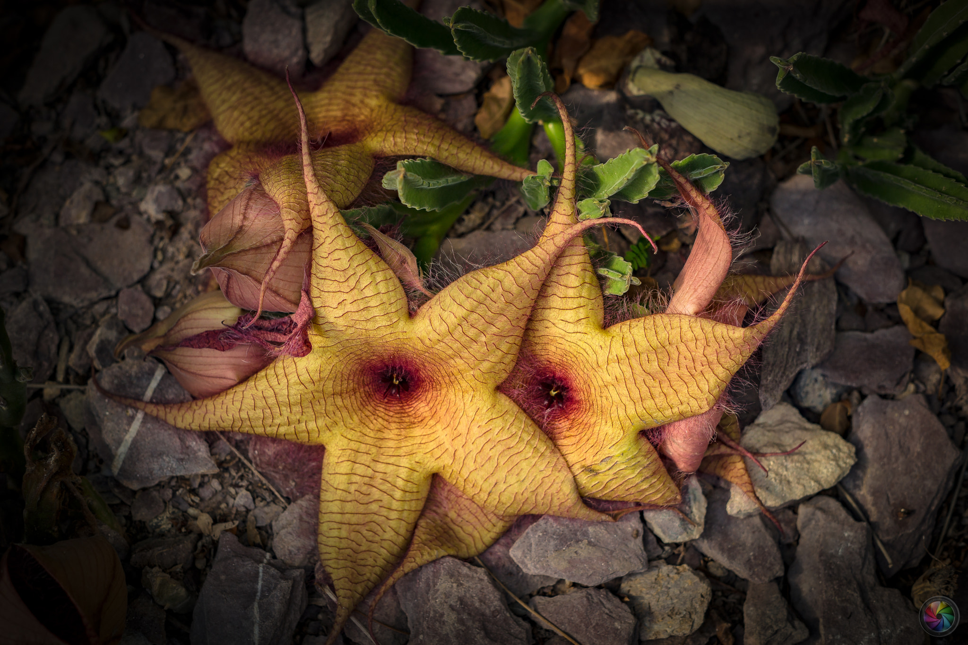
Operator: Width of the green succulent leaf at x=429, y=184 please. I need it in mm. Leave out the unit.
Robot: 19
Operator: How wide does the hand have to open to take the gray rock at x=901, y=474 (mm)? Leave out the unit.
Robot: 46
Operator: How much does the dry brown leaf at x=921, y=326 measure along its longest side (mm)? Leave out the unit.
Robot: 40
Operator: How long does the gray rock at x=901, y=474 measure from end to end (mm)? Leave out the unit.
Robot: 69
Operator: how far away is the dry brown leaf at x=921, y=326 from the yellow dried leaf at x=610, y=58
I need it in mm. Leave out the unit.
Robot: 179
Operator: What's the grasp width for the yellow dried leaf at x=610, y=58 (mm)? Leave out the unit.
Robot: 18
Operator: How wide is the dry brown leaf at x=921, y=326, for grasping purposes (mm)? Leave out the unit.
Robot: 17
